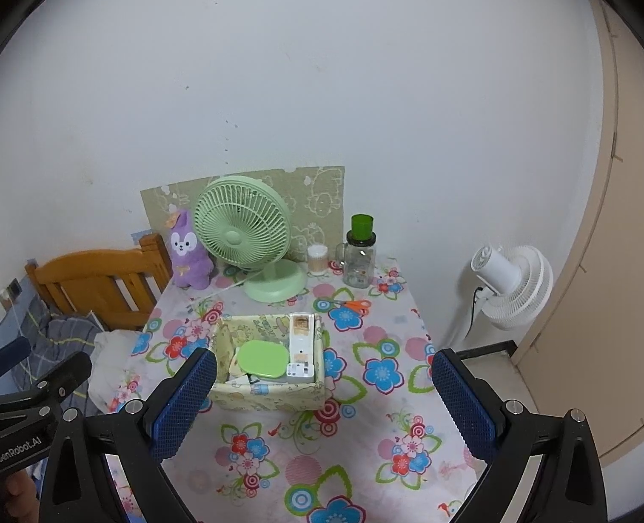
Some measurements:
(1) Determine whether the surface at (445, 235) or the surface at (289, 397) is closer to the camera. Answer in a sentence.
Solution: Between the surface at (445, 235) and the surface at (289, 397), the one closer to the camera is the surface at (289, 397).
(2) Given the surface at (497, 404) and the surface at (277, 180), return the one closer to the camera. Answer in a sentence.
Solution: For the surface at (497, 404) versus the surface at (277, 180), closer to the camera is the surface at (497, 404).
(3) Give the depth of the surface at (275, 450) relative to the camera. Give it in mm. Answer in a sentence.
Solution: The distance between the lens and the surface at (275, 450) is 341 millimetres.
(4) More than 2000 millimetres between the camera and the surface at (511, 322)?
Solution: no
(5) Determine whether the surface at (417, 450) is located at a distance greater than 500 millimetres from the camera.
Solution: no
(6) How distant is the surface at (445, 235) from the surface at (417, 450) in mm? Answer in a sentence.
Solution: The surface at (417, 450) and the surface at (445, 235) sit about 640 millimetres from each other.
